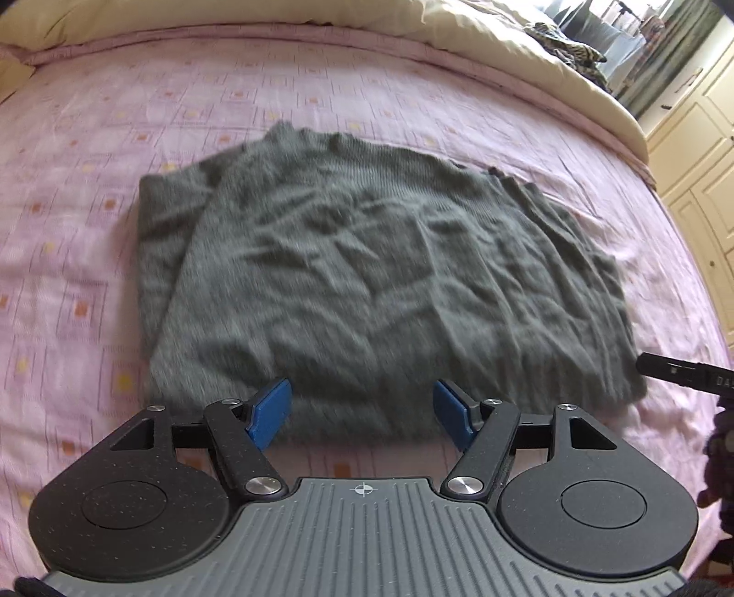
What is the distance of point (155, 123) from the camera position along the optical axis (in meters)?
0.242

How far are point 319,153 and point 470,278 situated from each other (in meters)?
0.155

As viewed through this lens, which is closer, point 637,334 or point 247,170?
point 247,170

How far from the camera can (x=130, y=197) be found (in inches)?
7.92

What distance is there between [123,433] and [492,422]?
101mm

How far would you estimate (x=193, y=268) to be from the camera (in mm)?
176

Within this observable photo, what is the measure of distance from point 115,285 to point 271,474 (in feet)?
0.583

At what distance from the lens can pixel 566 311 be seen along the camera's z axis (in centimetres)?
24.4

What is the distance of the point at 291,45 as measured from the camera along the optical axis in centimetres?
38.0

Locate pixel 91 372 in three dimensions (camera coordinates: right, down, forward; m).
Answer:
(-0.155, 0.037, 0.147)

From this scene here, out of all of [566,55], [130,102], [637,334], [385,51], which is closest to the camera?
[130,102]

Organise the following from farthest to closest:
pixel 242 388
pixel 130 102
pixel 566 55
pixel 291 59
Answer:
pixel 566 55 → pixel 291 59 → pixel 130 102 → pixel 242 388

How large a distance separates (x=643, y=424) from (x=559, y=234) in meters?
0.221

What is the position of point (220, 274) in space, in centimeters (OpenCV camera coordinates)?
(-8.1, -1.9, 18.3)

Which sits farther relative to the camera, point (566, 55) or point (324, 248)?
point (566, 55)

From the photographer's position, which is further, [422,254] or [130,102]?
[130,102]

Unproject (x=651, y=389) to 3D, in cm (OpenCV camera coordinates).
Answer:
(32.1, 9.1, 27.1)

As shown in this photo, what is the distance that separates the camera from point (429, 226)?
24.3 centimetres

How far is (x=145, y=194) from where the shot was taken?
0.615ft

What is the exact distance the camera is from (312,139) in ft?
0.854

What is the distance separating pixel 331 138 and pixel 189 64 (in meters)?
0.248

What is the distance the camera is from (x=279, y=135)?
0.806 feet

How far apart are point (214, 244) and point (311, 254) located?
61 millimetres
